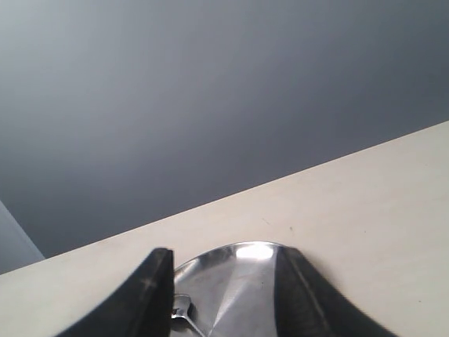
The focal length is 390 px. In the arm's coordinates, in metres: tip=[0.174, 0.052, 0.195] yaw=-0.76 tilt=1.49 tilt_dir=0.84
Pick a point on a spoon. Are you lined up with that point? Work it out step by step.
Spoon: pixel (182, 299)
Spot straight below the gripper: below the picture
Offset right in the picture ≈ -0.170 m
Offset up in the picture ≈ 0.295 m
Picture right, in the arm's axes = (cos(yaw), sin(yaw)) = (cos(-0.76), sin(-0.76)) = (0.725, -0.689)
Picture up, in the arm's axes = (-sin(yaw), cos(yaw)) = (0.689, 0.725)
Move = offset right × picture right + offset up × picture up = -0.170 × (0.725, -0.689) + 0.295 × (0.689, 0.725) = (0.080, 0.331) m
Target = tip + move = (0.174, 0.052) + (0.080, 0.331) = (0.254, 0.383) m
Distance to move = √(0.080² + 0.331²) = 0.341 m
Lined up (within 0.02 m)? 0.341 ≥ 0.02, so no
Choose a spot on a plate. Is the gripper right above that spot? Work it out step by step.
Plate: pixel (229, 281)
Spot straight below the gripper: below the picture
Offset right in the picture ≈ -0.103 m
Offset up in the picture ≈ 0.300 m
Picture right, in the arm's axes = (cos(yaw), sin(yaw)) = (cos(-0.76), sin(-0.76)) = (0.725, -0.689)
Picture up, in the arm's axes = (-sin(yaw), cos(yaw)) = (0.689, 0.725)
Move = offset right × picture right + offset up × picture up = -0.103 × (0.725, -0.689) + 0.300 × (0.689, 0.725) = (0.132, 0.288) m
Target = tip + move = (0.174, 0.052) + (0.132, 0.288) = (0.306, 0.340) m
Distance to move = √(0.132² + 0.288²) = 0.317 m
Lined up (within 0.02 m)? 0.317 ≥ 0.02, so no
